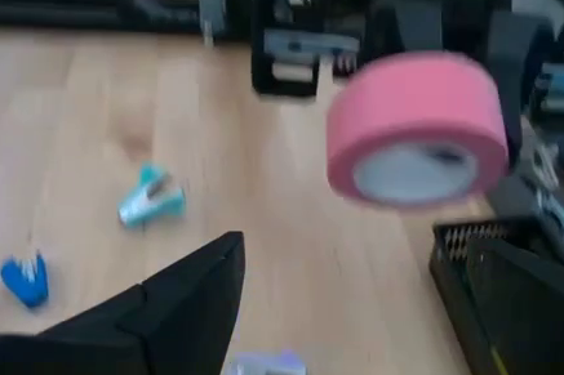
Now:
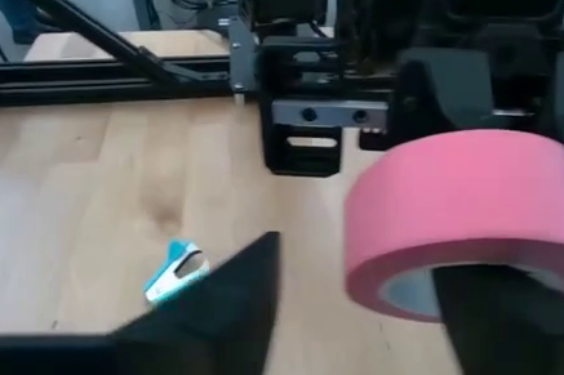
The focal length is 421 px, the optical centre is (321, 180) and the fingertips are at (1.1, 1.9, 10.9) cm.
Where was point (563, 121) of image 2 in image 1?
[491, 60]
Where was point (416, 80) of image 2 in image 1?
[385, 19]
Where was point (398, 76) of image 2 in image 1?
[370, 16]
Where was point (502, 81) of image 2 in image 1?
[451, 29]
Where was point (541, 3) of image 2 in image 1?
out of view
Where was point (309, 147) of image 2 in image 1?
[289, 75]
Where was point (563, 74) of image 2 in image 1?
[495, 26]
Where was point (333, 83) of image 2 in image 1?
[315, 20]
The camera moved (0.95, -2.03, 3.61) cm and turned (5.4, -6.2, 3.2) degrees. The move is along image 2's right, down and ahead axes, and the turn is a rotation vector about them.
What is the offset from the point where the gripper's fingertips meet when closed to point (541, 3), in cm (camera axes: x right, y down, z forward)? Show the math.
In image 1: out of view, so can't triangulate
Depth by eye ~ 16.3 cm
Right of the camera ~ 8.6 cm
Down from the camera ~ -7.0 cm
Offset = (right, down, depth) - fingertips = (8.6, -7.0, 16.3) - (1.1, 1.9, 10.9) = (7.5, -8.9, 5.4) cm
Would closing now pinch that exact spot? no
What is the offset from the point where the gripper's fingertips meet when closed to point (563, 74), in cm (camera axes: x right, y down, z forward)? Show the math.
In image 1: (495, 26)
Lens distortion: small
Without the rotation = (495, 26) rotated by (-5.4, 6.2, -3.2) degrees = (536, 52)
Parallax in x = 536 - 563 = -27 px
Pixels from centre = 536 - 321 = 215 px
Depth = (focal length * move right - pixels from centre * move ahead) / parallax = (421 * 0.95 - 215 * 3.61) / (-27) = (399.95 - 776.15) / (-27) = -376.2 / (-27) = 13.9 cm
Right of the camera = (x - centre x) * depth / focal length = (563 - 321) * 13.9 / 421 = 8.0 cm
Down from the camera = (y - centre y) * depth / focal length = (74 - 180) * 13.9 / 421 = -3.5 cm
Offset = (right, down, depth) - fingertips = (8.0, -3.5, 13.9) - (1.1, 1.9, 10.9) = (6.9, -5.4, 3.0) cm
Would closing now pinch that exact spot? no
